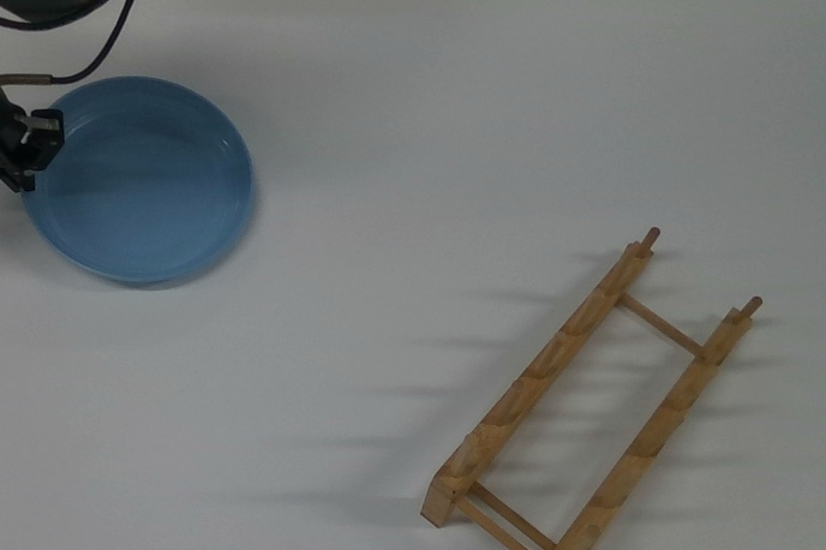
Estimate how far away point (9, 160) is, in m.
0.839
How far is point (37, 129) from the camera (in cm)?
81.8
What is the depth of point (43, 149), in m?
0.838
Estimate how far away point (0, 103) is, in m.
0.775
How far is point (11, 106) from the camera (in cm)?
79.6
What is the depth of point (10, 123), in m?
0.794
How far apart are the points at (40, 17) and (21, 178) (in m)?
0.269
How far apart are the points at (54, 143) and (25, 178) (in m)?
0.085
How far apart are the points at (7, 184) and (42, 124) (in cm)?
9.9
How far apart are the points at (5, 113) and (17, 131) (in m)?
0.023
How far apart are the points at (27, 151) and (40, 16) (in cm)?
23.7
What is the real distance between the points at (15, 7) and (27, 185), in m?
0.293
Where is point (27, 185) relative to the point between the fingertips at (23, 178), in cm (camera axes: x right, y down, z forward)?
0.6, 0.7, -1.1
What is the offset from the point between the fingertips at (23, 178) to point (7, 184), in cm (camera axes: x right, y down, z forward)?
-0.7, 0.7, -1.9
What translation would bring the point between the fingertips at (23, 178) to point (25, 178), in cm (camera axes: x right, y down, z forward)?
0.8, 0.3, -2.1
